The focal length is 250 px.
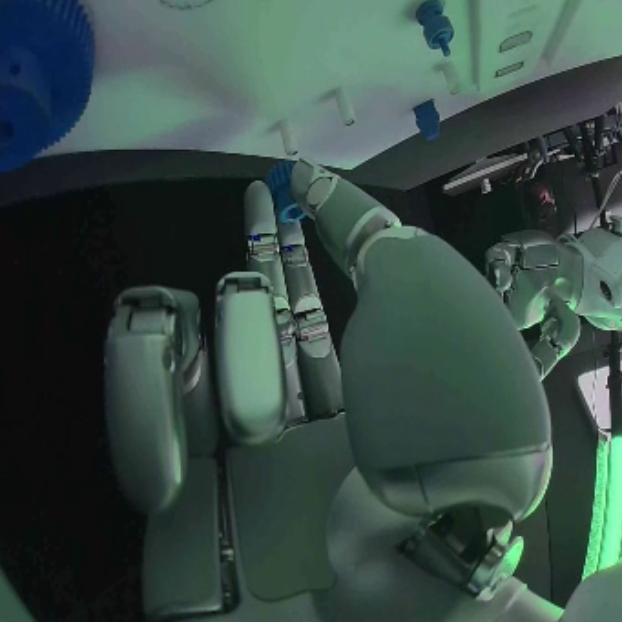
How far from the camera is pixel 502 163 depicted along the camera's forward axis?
1.035m

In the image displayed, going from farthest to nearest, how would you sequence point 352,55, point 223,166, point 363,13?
point 223,166 → point 352,55 → point 363,13

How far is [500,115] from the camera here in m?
0.218

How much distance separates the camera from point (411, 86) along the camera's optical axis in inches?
5.40

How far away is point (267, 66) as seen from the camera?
94mm

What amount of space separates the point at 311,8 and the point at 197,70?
5.2 centimetres

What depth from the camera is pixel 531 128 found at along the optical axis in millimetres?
290

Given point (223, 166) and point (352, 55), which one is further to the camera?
point (223, 166)

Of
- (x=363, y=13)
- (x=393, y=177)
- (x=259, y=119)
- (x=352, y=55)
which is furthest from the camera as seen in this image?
(x=393, y=177)

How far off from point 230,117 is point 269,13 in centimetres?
6.4

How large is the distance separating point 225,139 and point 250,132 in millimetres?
17

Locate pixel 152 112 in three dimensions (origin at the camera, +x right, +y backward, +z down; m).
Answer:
(-0.081, -0.092, -0.073)

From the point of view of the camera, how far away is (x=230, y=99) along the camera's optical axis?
108mm

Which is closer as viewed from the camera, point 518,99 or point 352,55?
point 352,55

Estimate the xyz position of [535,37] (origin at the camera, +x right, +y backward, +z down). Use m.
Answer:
(0.134, -0.069, -0.134)

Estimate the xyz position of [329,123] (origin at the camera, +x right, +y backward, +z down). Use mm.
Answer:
(11, -165, -114)

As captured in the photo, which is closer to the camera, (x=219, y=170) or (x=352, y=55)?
(x=352, y=55)

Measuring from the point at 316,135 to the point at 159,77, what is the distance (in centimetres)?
13.2

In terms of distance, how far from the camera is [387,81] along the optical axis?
12.7 centimetres

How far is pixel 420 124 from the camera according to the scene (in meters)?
0.171

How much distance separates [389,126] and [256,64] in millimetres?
156

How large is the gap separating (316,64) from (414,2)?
5.6cm

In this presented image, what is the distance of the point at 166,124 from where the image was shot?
0.347 ft
